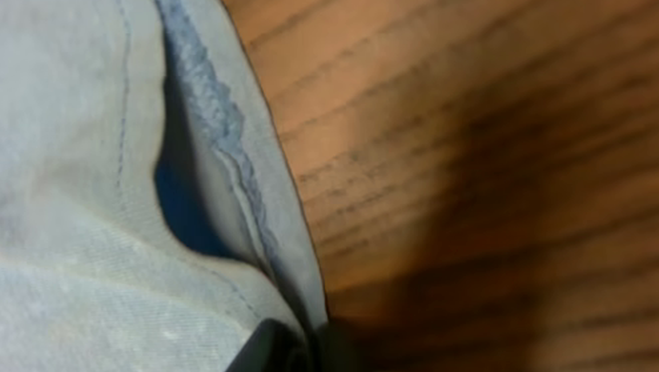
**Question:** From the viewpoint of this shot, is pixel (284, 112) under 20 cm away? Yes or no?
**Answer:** yes

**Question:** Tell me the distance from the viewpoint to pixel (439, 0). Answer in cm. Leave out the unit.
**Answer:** 8.2

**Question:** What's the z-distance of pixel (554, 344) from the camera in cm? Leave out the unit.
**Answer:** 8.8

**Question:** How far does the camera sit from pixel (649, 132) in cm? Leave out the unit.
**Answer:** 7.9

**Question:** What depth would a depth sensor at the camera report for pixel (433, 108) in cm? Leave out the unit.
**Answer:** 8.6

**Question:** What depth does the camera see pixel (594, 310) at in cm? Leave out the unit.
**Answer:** 8.5

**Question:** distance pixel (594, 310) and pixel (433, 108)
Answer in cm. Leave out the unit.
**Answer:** 4.9

